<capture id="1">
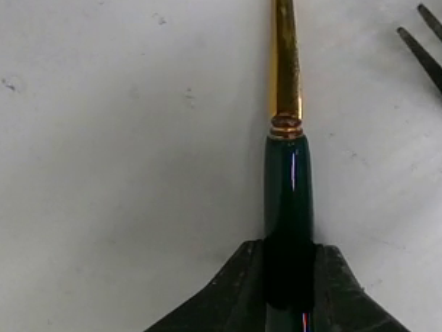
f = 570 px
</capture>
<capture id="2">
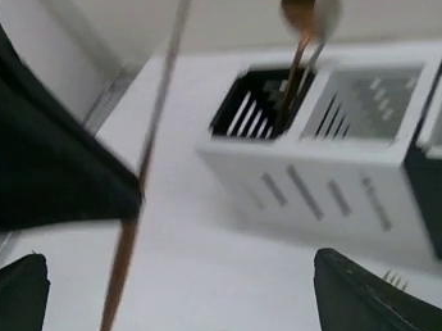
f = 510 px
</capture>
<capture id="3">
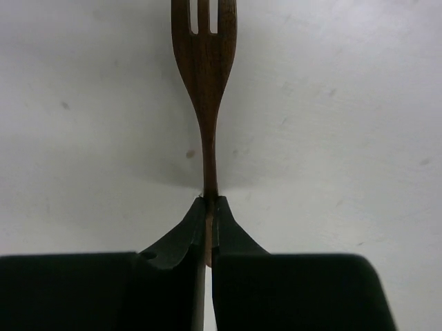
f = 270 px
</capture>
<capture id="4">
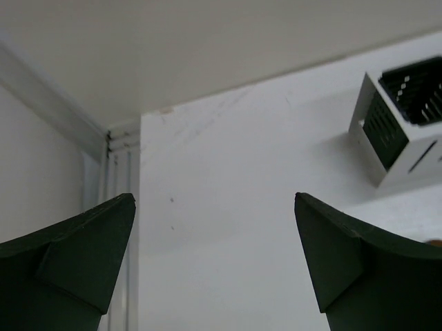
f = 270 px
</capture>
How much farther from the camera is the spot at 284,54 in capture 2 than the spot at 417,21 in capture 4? 23.0 cm
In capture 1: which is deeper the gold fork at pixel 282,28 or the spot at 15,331 The spot at 15,331
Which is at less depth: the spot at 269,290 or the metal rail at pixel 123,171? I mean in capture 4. The spot at 269,290
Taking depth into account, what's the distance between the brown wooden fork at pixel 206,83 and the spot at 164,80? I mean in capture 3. 2.5 cm
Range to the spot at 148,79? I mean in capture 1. 13.9 cm
